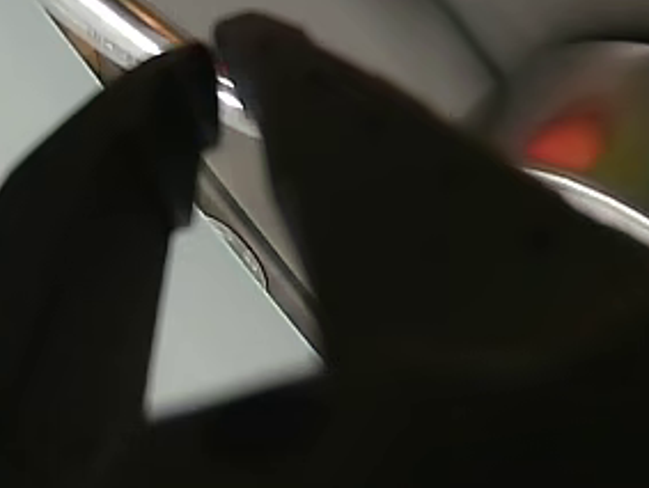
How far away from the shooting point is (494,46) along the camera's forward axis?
1.314ft

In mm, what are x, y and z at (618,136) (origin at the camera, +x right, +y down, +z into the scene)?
(90, -32, 292)

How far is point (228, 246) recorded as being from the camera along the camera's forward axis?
0.666m

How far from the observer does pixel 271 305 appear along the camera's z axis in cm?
67.9

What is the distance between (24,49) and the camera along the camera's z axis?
613mm

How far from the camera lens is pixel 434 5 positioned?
40.8cm

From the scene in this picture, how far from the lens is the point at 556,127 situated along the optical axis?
1.002 ft

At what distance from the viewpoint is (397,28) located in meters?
0.433

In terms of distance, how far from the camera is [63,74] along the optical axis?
62.6 centimetres

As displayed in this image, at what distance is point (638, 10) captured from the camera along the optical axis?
0.340 metres
